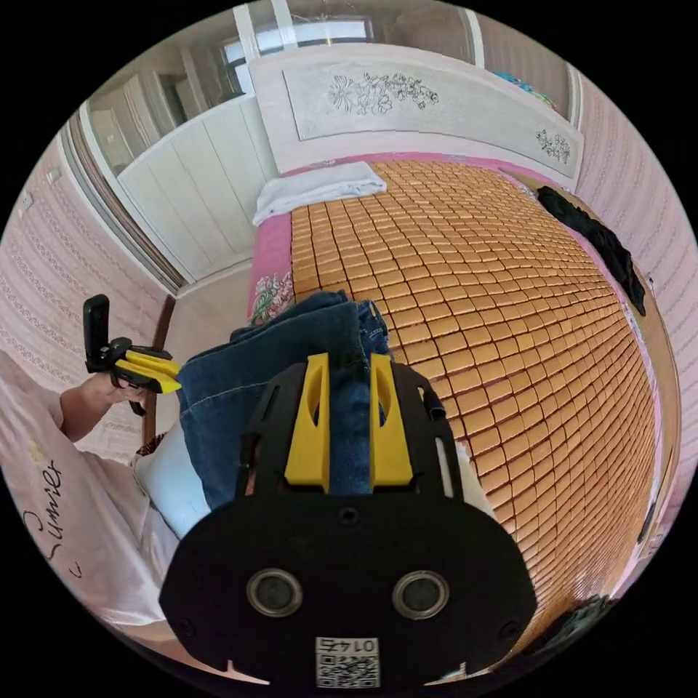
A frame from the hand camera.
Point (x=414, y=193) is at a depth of 425 mm.
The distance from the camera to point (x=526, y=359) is 235 mm.
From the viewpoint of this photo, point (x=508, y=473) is 184 mm away.
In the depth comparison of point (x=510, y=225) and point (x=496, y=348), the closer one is point (x=496, y=348).
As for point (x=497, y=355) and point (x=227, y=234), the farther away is point (x=227, y=234).
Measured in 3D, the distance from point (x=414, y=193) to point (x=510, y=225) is 271 mm.
